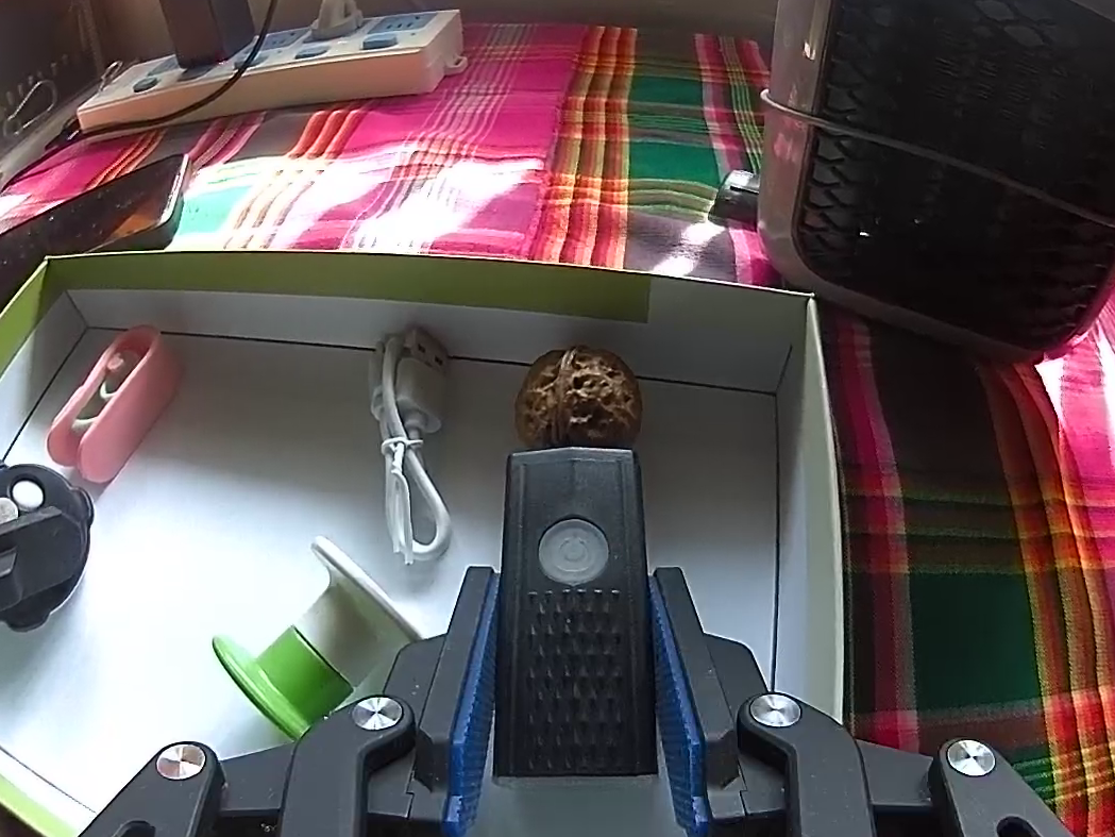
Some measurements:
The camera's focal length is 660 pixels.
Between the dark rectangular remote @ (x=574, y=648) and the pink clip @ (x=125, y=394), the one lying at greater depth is the pink clip.
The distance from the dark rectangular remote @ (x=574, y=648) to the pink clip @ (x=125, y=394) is 141 millimetres.
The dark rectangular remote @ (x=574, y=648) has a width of 25 millimetres.
